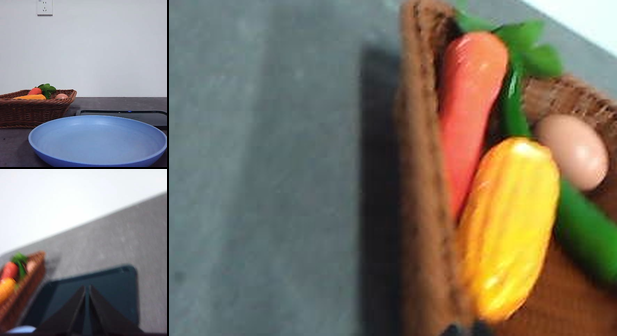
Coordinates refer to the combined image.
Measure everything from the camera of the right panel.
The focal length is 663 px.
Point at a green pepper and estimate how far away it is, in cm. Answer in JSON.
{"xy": [597, 240], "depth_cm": 38.6}
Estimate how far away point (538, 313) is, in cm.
35.2
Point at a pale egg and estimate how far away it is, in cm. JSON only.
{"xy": [575, 150], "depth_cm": 44.8}
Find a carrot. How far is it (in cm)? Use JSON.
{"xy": [469, 108], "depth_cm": 36.9}
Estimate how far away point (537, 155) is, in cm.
36.1
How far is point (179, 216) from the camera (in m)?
0.277
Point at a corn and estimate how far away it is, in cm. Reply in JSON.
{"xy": [506, 224], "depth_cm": 30.5}
